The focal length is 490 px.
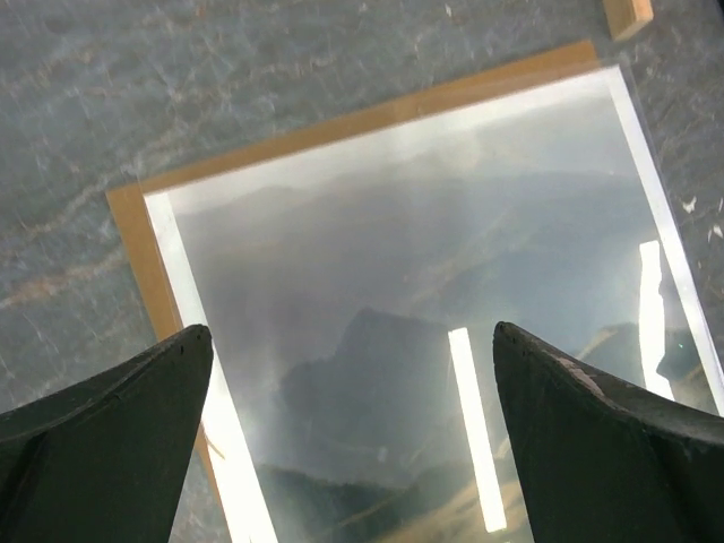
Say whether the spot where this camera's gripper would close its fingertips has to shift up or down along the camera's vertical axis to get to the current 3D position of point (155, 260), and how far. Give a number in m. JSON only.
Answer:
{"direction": "up", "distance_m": 0.025}

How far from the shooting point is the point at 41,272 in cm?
25.5

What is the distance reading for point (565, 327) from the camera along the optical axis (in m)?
0.293

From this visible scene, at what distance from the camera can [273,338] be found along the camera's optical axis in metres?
0.268

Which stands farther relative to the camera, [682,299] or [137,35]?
[682,299]

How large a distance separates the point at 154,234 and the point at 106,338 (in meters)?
0.061

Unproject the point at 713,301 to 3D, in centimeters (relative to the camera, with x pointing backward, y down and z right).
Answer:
(-31.1, 1.9, 22.3)

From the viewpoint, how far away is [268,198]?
27.4cm

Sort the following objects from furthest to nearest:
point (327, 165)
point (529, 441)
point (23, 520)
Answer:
1. point (327, 165)
2. point (529, 441)
3. point (23, 520)

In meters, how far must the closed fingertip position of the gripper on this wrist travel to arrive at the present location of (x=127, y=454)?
0.072

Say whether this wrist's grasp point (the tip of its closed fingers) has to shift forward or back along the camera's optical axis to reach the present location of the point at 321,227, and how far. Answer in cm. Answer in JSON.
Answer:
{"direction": "forward", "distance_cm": 12.8}

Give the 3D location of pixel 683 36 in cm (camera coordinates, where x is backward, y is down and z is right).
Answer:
(-32.4, -15.5, 21.3)

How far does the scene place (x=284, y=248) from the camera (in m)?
0.273

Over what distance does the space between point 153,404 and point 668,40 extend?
375mm

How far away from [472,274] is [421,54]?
13.6 cm

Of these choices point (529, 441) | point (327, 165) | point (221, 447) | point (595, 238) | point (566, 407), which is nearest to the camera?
point (566, 407)

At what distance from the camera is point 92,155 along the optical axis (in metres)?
0.263

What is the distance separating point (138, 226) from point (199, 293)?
49 mm

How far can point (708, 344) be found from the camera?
30.7cm

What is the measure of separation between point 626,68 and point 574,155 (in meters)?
0.072

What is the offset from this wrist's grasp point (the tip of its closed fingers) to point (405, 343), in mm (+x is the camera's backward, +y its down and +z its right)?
(-129, 22, 28)

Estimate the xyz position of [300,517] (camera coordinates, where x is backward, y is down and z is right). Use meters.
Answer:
(-0.262, 0.133, -0.034)

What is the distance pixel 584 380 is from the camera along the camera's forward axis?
97mm

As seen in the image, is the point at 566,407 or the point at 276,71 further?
the point at 276,71

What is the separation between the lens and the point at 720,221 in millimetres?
317

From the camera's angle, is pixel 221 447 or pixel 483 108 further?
pixel 483 108

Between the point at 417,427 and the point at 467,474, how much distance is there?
4.0cm
